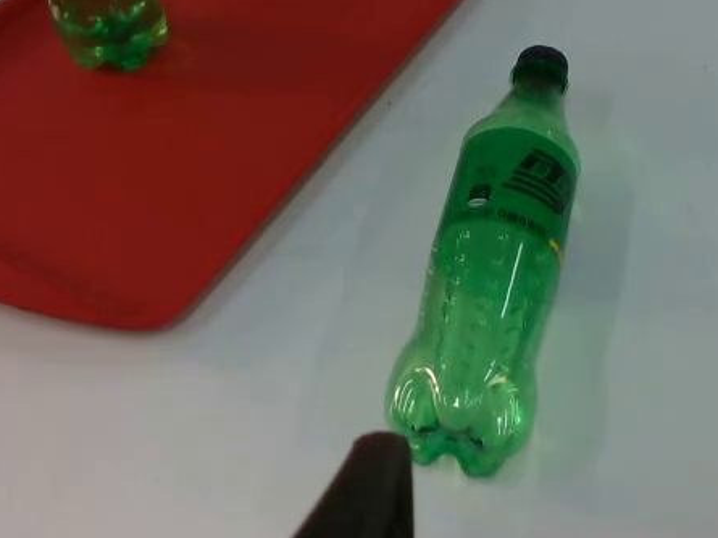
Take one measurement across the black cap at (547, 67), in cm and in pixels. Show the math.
Actual size ≈ 2.7 cm
Edge pixels: (518, 61), (566, 72)
Size in pixels = √((566 - 518)² + (72 - 61)²) = 49 px
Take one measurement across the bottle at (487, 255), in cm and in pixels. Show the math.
Actual size ≈ 5.7 cm
Edge pixels: (435, 243), (557, 273)
Size in pixels = √((557 - 435)² + (273 - 243)²) = 126 px
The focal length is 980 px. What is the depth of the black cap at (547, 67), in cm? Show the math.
Distance from the camera = focal length × actual size / size in pixels = 980 × 2.7 / 49 = 54.0 cm
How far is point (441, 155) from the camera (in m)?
0.547
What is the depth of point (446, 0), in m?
0.622
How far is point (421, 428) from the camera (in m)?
0.402
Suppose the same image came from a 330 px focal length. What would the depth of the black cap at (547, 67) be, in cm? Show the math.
Distance from the camera = focal length × actual size / size in pixels = 330 × 2.7 / 49 = 18.2 cm
